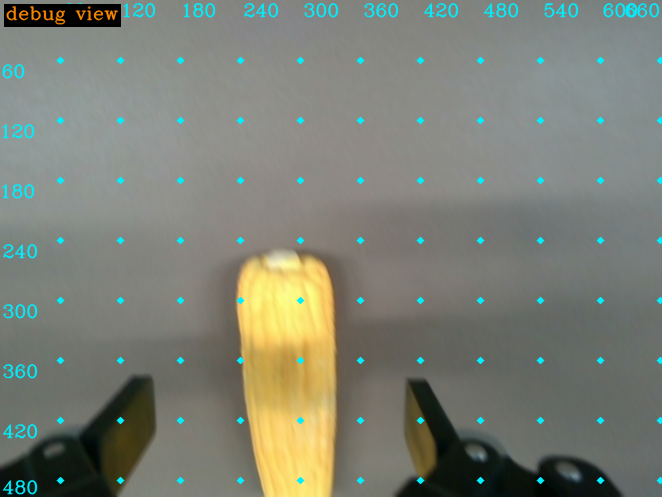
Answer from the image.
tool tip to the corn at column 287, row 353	1.8 inches.
